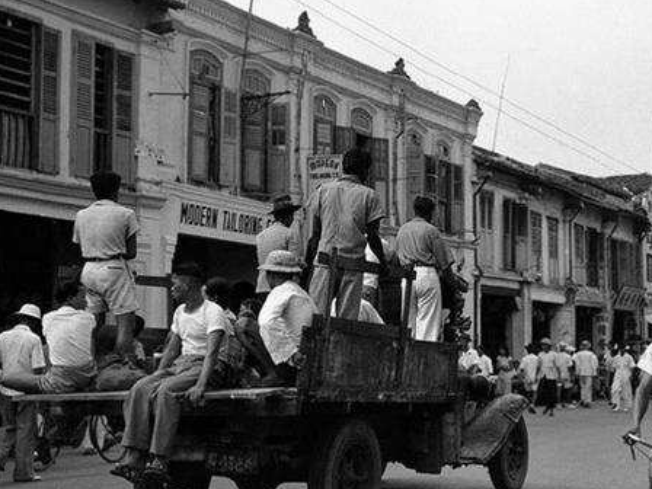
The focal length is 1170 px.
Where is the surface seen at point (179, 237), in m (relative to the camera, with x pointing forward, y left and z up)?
(21.77, 2.73, 0.12)

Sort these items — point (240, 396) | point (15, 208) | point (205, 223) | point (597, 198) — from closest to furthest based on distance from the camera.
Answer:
point (240, 396)
point (15, 208)
point (205, 223)
point (597, 198)

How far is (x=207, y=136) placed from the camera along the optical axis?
71.5 feet

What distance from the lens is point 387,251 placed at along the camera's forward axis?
30.5ft

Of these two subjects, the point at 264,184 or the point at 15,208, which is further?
the point at 264,184

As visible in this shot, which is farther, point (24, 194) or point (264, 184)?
point (264, 184)

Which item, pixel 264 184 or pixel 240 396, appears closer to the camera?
pixel 240 396

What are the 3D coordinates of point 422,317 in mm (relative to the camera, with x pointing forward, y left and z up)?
(9858, -816, -619)

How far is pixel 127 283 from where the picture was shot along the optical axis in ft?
27.7

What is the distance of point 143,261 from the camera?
20.0 m

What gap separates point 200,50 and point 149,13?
1.52m

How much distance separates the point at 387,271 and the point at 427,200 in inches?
84.9

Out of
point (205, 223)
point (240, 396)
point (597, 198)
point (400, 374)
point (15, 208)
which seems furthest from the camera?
point (597, 198)

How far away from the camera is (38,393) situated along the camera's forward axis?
7815 mm

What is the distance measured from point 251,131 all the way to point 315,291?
15062 mm

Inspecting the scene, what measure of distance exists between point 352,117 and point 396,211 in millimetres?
2935

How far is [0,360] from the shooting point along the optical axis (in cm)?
1232

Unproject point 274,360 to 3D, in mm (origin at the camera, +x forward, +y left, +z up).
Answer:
(7348, 325, -727)

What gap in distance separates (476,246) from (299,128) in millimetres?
9457

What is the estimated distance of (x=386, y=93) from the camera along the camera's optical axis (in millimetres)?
28060

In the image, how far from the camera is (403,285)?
8524 mm

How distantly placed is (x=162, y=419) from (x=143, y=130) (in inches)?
537

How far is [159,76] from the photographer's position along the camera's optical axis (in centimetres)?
2051
